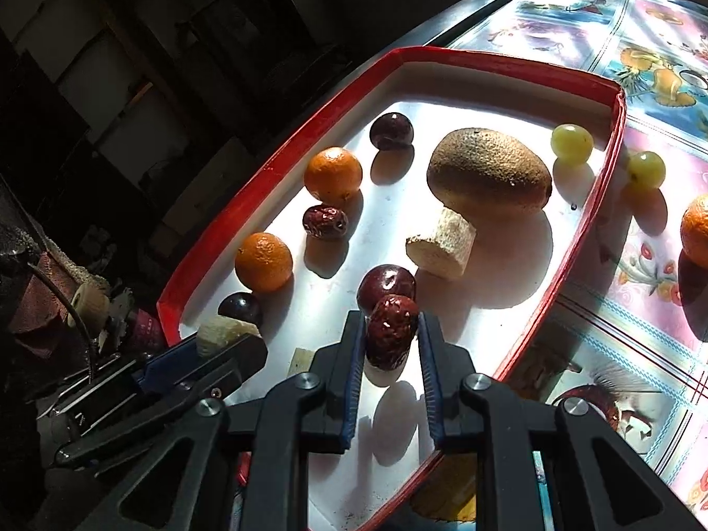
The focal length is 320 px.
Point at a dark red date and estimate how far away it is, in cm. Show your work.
Position in the image: (391, 328)
Opposite edges: (378, 368), (402, 295)
Size in pixels = sqrt((402 - 378)^2 + (368 - 295)^2) = 77 px
Actual size: about 3.0 cm
Distance = focal length * actual size / size in pixels = 320 * 3.0 / 77 = 12.5 cm
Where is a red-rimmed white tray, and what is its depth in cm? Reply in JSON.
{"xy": [490, 312], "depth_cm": 14.0}
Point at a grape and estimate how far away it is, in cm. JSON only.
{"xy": [572, 144], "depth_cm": 15.2}
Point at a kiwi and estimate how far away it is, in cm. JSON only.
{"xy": [478, 170], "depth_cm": 13.9}
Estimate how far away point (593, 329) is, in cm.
11.9
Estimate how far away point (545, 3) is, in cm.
29.9
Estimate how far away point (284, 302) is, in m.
0.183
